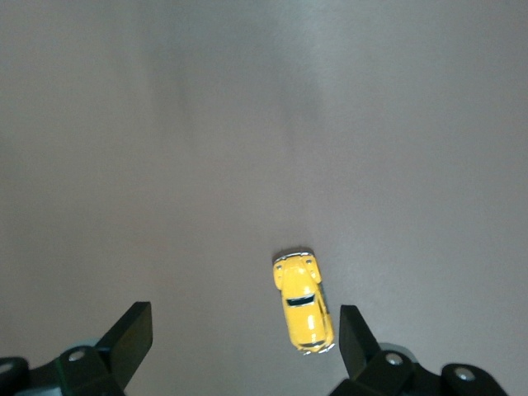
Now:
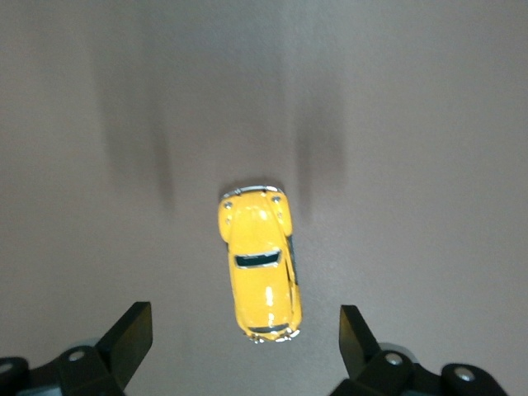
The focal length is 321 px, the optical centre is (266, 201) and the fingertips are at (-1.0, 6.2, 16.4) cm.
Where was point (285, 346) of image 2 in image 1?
[326, 355]
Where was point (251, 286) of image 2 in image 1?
[299, 317]
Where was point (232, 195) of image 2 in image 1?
[280, 259]
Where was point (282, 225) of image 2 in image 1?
[314, 278]
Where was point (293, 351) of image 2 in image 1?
[331, 359]
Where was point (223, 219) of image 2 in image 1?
[276, 277]
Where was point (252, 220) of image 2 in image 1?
[294, 275]
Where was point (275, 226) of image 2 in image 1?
[310, 278]
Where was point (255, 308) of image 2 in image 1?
[302, 331]
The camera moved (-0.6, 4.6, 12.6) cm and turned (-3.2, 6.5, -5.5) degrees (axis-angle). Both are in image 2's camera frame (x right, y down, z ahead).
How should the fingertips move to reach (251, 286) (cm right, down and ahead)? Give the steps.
In image 1: (299, 317)
Lens distortion: small, but there's too little parallax to triangulate reliably
Depth by eye ≈ 20.0 cm
Right of the camera = (x − centre x) × depth / focal length = (251 − 266) × 20.0 / 321 = -0.9 cm
Down from the camera = (y − centre y) × depth / focal length = (286 − 201) × 20.0 / 321 = 5.3 cm
Offset = (right, down, depth) − fingertips = (-0.9, 5.3, 20.0) − (-1.0, 6.2, 16.4) = (0.1, -0.9, 3.6) cm
Between the fingers? no
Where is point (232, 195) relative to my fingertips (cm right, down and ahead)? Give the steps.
In image 1: (280, 259)
Lens distortion: small
With the camera's turn undone = (280, 259) rotated by (3.2, -6.5, 5.5) degrees = (239, 240)
Disparity in y = 240 − 195 = 45 px
Pixels from centre = 240 − 201 = 39 px
Depth = (focal length × move down − pixels from centre × move ahead) / disparity = (321 × 4.6 − 39 × 12.6) / 45 = (1476.6 − 491.4) / 45 = 985.2 / 45 = 21.9 cm
Right of the camera = (x − centre x) × depth / focal length = (232 − 266) × 21.9 / 321 = -2.3 cm
Down from the camera = (y − centre y) × depth / focal length = (195 − 201) × 21.9 / 321 = -0.4 cm
Offset = (right, down, depth) − fingertips = (-2.3, -0.4, 21.9) − (-1.0, 6.2, 16.4) = (-1.3, -6.6, 5.5) cm
Between the fingers? no
